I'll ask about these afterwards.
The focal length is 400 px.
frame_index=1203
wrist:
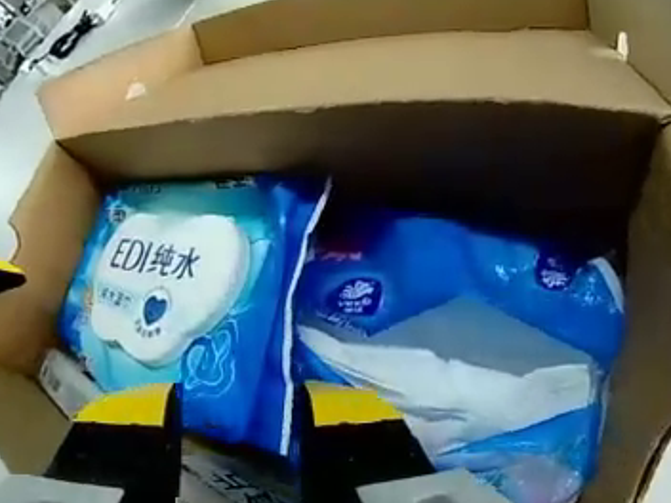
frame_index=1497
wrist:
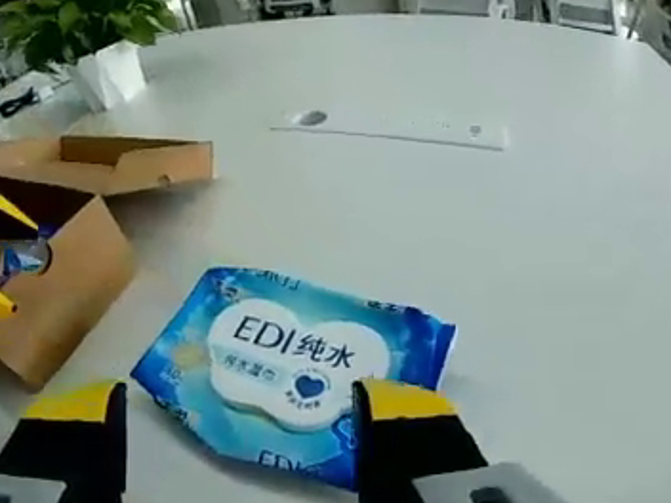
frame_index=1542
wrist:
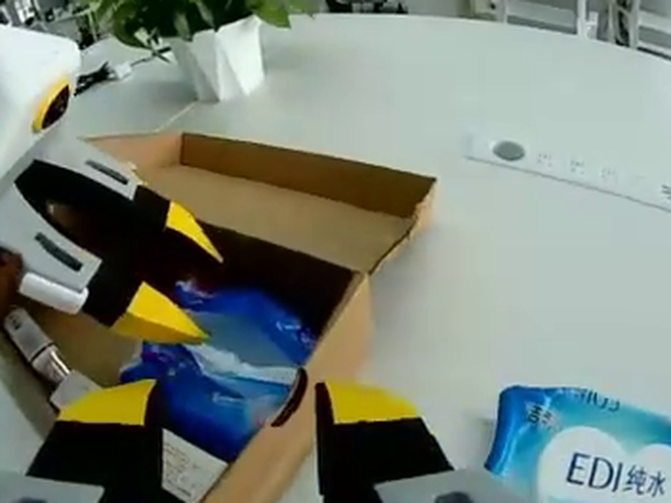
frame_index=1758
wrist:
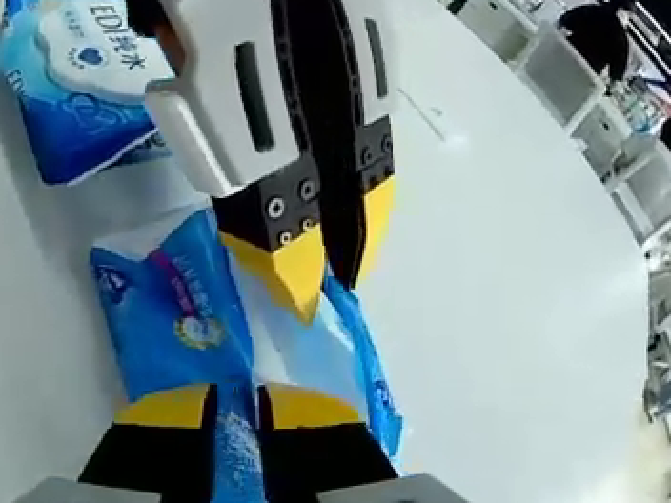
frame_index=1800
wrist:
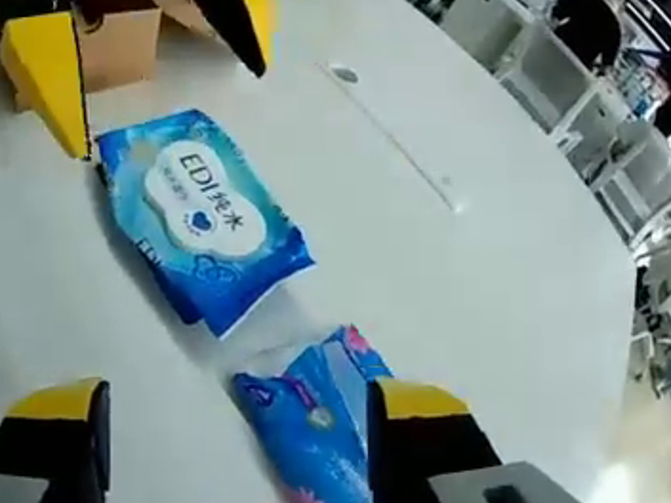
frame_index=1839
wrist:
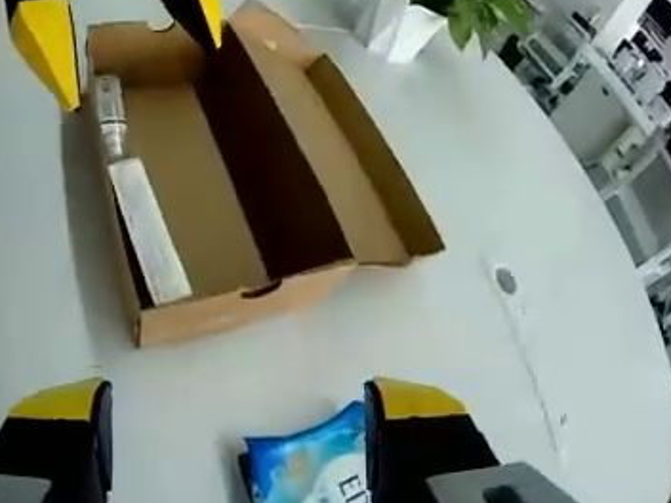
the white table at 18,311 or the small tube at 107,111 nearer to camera white table
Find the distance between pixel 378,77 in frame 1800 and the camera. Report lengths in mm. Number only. 607
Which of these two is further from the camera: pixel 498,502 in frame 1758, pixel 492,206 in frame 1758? pixel 492,206 in frame 1758
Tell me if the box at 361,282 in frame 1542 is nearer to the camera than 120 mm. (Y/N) N.
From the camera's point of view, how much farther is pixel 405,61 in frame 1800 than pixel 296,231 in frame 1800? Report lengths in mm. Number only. 385
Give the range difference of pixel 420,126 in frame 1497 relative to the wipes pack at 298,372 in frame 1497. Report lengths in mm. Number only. 248
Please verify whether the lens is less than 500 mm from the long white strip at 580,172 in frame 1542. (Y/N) Y.
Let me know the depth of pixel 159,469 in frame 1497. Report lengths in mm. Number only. 211
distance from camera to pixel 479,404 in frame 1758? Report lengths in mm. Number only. 244
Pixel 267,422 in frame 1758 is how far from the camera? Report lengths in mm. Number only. 92
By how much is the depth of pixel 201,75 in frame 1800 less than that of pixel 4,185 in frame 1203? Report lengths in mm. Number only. 67
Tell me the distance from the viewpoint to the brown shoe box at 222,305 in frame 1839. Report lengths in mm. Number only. 245
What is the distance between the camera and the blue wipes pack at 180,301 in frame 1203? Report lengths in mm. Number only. 157
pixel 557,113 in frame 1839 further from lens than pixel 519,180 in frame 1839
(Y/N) Y.
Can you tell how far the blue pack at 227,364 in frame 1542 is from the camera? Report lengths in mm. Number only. 222
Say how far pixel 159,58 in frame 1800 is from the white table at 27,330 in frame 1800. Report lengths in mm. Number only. 347
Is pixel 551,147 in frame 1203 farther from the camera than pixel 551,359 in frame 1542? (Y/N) N.
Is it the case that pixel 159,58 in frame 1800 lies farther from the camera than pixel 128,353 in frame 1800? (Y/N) Y.
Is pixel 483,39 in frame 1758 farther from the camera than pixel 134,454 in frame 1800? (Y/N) Y.
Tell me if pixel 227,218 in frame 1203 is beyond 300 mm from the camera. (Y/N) N.
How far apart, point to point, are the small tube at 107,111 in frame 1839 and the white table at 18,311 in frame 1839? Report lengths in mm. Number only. 205
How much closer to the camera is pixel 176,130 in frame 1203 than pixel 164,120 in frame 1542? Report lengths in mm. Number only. 437
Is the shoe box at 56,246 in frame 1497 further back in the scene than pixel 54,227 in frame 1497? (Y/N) N.
